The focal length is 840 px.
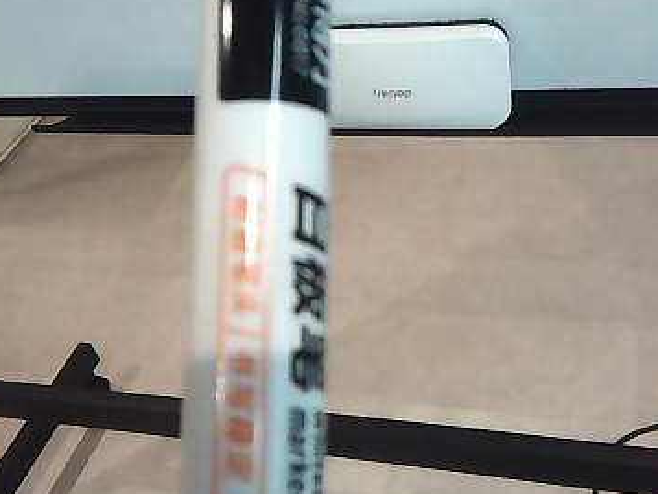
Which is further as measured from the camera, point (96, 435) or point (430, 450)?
point (96, 435)

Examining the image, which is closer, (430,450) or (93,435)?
(430,450)

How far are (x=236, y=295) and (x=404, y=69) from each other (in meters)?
0.399

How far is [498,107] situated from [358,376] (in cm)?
84.4

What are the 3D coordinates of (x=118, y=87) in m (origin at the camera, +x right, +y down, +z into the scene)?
(-0.145, -0.110, 0.577)

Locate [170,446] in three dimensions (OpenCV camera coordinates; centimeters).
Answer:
(-23.2, 29.2, 124.2)

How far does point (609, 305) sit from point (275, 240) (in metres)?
1.258

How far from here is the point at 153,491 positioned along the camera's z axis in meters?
1.188

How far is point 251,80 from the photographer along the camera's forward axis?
0.083m

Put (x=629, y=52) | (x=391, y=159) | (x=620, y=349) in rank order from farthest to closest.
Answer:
(x=391, y=159) → (x=620, y=349) → (x=629, y=52)

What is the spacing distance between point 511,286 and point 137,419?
693 mm

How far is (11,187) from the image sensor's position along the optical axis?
192.3 centimetres

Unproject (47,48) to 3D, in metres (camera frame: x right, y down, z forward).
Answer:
(-0.193, -0.135, 0.572)

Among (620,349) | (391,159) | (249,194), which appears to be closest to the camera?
(249,194)

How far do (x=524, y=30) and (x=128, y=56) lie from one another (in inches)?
10.25

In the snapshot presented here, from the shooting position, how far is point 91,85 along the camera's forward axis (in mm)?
583

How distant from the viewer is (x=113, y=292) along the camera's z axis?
1.550 m

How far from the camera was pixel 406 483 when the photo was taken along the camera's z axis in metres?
1.108

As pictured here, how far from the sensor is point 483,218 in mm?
1474

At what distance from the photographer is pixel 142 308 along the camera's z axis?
1494mm

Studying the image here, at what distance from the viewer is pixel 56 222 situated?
1774 millimetres
